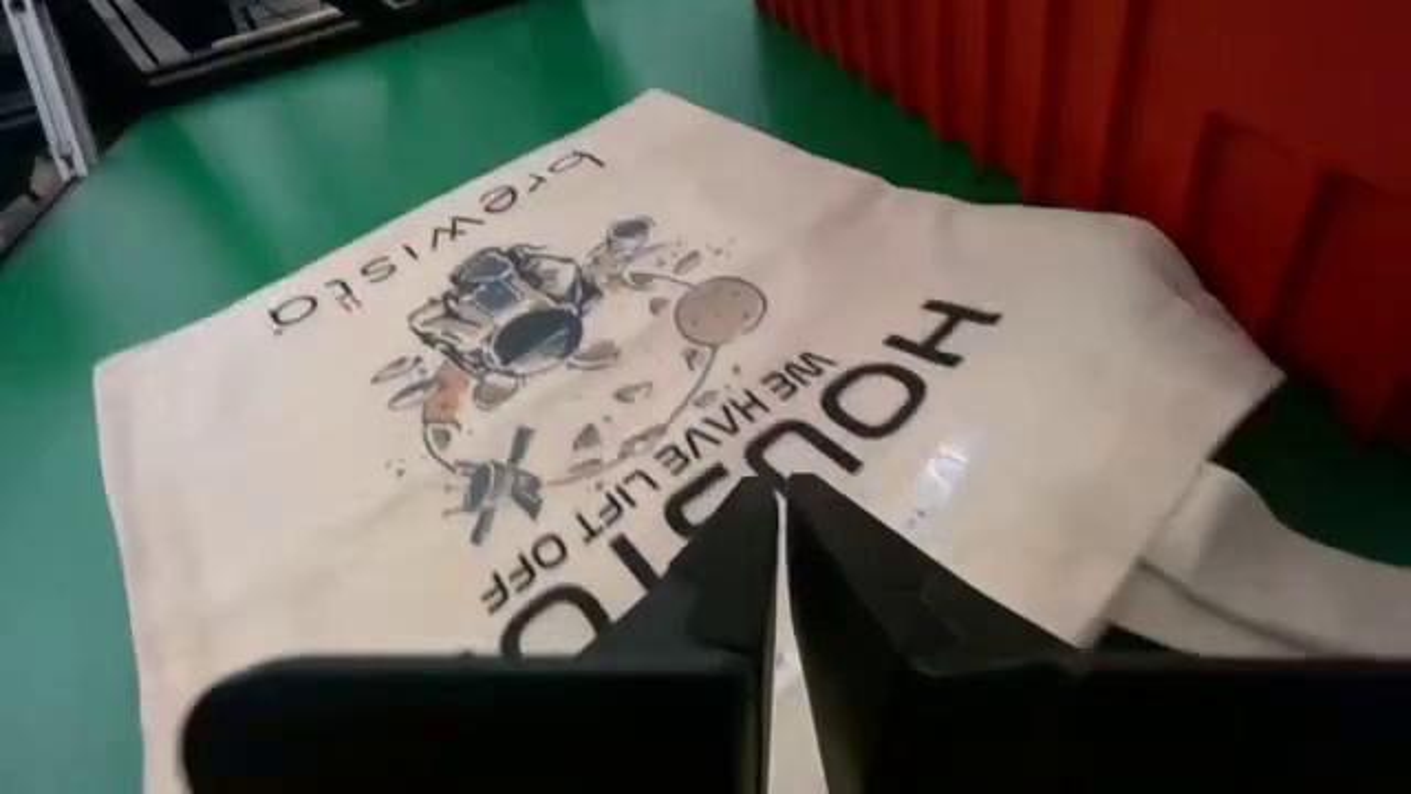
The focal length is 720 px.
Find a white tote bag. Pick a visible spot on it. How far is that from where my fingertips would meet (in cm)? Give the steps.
Where the fingertips would meet: pixel (773, 522), depth ≈ 10.9 cm
White tote bag: pixel (428, 448), depth ≈ 24.3 cm
Forward = object depth - fingertip depth = 24.3 - 10.9 = 13.4 cm
Right of the fingertips ≈ -10.4 cm
Down from the fingertips ≈ -0.2 cm
Total distance = √(forward² + right² + down²) = √(13.4² + (-10.4)² + (-0.2)²) = 17.0 cm
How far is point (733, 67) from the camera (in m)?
0.424
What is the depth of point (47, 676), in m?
0.206
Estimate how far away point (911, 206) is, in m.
0.281
